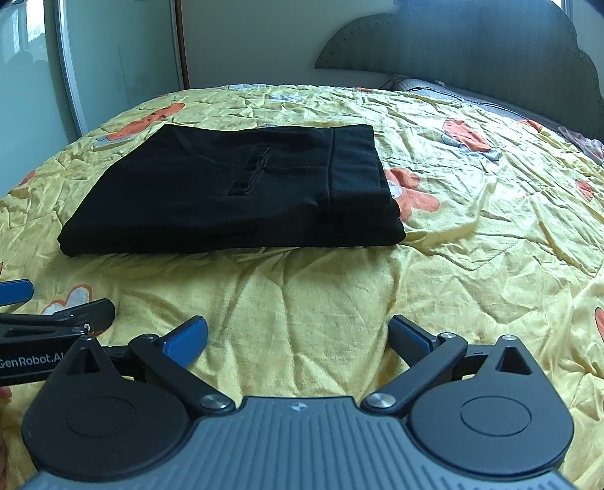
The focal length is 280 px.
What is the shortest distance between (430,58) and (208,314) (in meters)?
1.601

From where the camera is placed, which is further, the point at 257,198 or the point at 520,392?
the point at 257,198

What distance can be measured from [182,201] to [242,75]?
62.74 inches

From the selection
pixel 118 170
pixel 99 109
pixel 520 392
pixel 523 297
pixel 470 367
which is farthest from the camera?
pixel 99 109

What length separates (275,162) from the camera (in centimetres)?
24.0

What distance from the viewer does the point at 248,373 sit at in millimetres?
135

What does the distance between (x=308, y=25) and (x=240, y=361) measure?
1.658m

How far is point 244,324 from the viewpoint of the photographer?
0.510ft

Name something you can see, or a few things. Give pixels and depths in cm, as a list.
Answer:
- bed (491, 233): 21.2 cm

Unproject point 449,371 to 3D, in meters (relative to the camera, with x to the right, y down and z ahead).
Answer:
(0.046, 0.037, 0.072)

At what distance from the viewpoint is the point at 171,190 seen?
0.211 meters

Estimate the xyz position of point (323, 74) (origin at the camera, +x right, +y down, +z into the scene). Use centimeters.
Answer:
(12.8, -100.3, 133.1)

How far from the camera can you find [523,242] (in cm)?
20.0

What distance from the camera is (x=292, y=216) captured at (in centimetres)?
18.6

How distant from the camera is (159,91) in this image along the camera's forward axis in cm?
124.7

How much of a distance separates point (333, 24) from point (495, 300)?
63.01 inches

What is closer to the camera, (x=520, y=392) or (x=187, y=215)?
(x=520, y=392)

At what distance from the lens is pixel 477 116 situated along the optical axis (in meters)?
0.501
